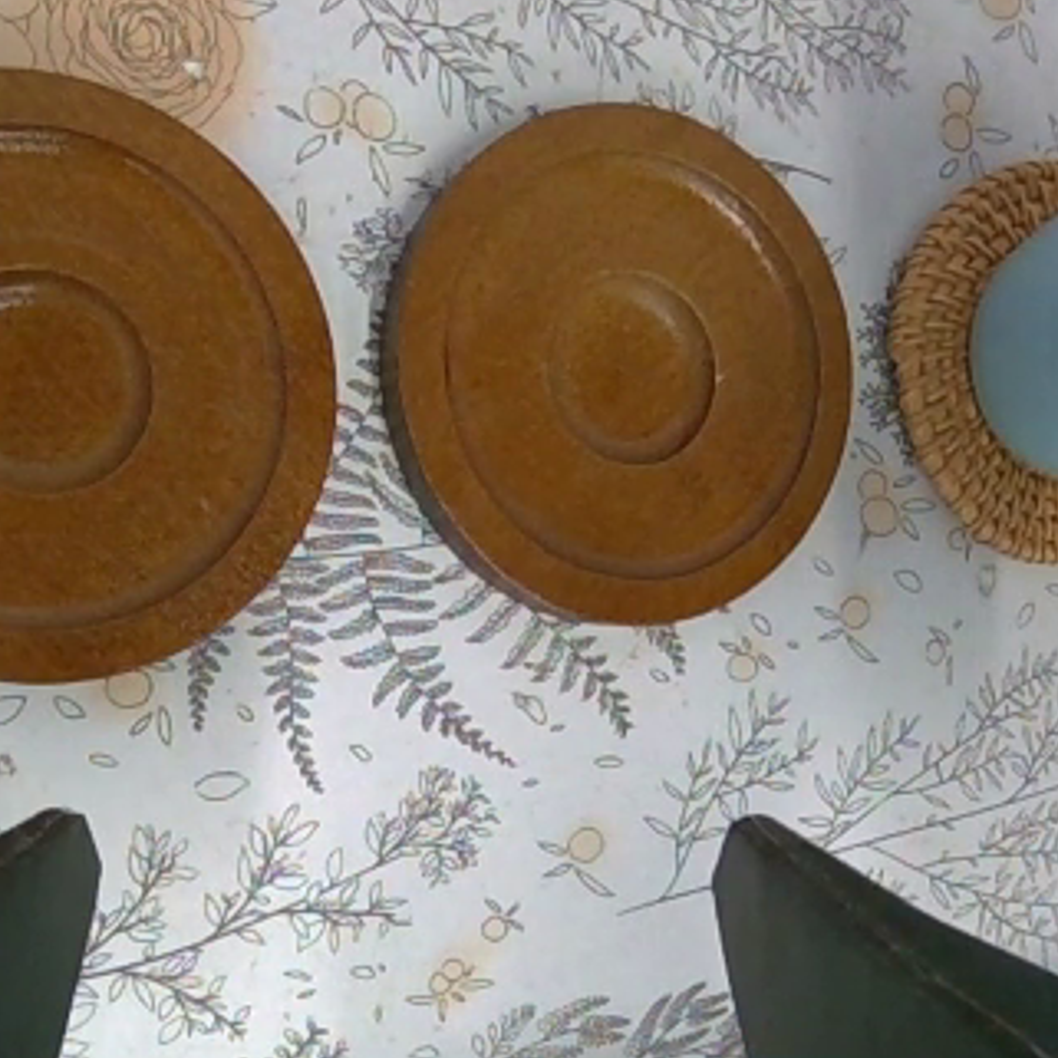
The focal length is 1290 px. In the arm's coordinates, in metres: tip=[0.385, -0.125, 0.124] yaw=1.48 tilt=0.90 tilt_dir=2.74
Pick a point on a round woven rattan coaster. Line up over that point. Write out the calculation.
Round woven rattan coaster: pixel (954, 364)
Where the gripper would land: (200, 750)
Error right in the picture ~ 0.178 m
Error up in the picture ~ 0.088 m
Picture right, in the arm's axes = (cos(yaw), sin(yaw)) = (cos(1.48), sin(1.48)) = (0.091, 0.996)
Picture up, in the arm's axes = (-sin(yaw), cos(yaw)) = (-0.996, 0.091)
Move = error right * picture right + error up * picture up = 0.178 * (0.091, 0.996) + 0.088 * (-0.996, 0.091) = (-0.071, 0.185) m
Goal = tip + move = (0.385, -0.125) + (-0.071, 0.185) = (0.314, 0.060) m
Distance to move = sqrt((-0.071)**2 + 0.185**2) = 0.198 m
Lined up before the move (within 0.02 m)? 0.198 >= 0.02, so no
